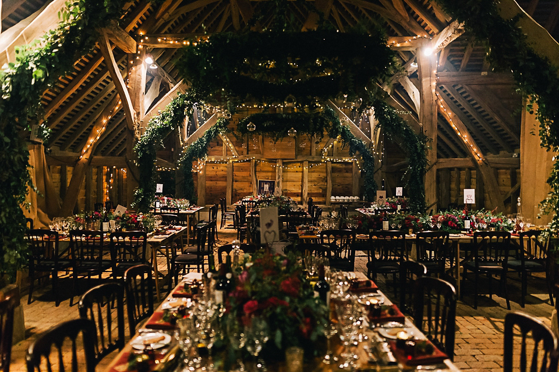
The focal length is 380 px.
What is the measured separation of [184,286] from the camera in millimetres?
3191

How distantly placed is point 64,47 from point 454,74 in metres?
9.11

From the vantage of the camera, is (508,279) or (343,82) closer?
(343,82)

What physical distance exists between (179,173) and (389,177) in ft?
28.6

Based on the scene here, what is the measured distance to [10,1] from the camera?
229 inches

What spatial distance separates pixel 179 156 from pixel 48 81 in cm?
967

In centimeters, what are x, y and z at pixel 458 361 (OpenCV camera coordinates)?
(170, 167, 361)

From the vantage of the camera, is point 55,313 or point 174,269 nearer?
point 55,313

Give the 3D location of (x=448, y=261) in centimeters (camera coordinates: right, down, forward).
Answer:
(344, 154, 773)

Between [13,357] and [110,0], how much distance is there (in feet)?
12.1

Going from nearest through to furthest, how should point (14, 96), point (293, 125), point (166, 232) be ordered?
point (14, 96) < point (166, 232) < point (293, 125)

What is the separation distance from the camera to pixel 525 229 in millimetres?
6266

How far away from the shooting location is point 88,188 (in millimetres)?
12367

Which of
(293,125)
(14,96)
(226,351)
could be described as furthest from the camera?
(293,125)

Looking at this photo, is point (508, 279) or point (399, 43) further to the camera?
point (399, 43)

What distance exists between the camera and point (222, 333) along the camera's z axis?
2.00m

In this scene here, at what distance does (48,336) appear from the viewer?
6.20 feet

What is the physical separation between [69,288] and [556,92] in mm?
6988

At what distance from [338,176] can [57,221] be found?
12147mm

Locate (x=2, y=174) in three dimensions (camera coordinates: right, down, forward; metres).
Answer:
(-2.66, -0.11, 3.65)

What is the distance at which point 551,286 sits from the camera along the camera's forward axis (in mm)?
5098

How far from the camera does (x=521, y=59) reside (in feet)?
13.1

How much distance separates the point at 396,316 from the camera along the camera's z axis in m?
2.56
